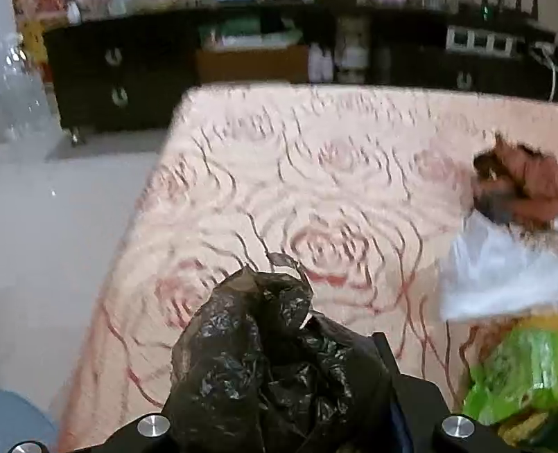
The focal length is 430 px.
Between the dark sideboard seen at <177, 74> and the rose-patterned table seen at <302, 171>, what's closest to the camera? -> rose-patterned table
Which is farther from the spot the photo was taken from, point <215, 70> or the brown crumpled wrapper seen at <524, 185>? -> point <215, 70>
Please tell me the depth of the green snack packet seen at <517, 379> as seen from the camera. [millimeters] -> 173
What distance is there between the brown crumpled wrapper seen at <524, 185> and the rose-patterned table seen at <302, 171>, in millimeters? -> 192
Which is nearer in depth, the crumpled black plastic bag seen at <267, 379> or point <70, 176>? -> crumpled black plastic bag seen at <267, 379>
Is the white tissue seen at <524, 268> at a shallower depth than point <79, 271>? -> yep
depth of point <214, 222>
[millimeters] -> 322
